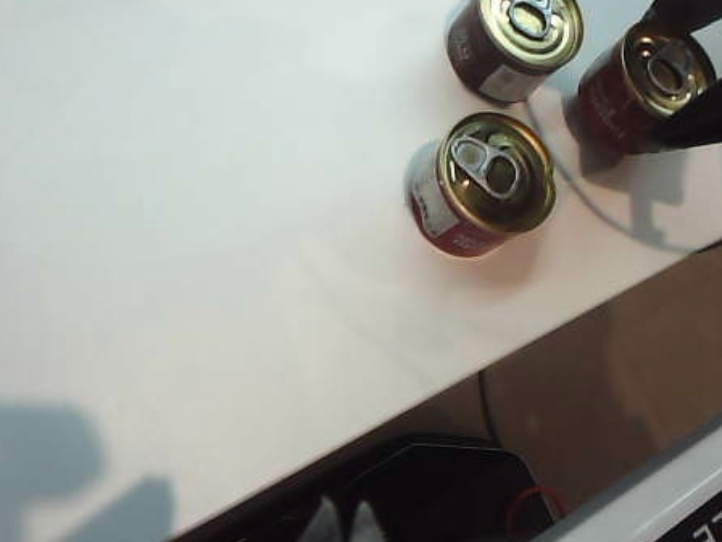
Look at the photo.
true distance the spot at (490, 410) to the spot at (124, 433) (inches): 36.2
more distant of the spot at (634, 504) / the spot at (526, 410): spot at (526, 410)
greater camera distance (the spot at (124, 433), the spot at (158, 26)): spot at (158, 26)
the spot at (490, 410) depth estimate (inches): 44.3
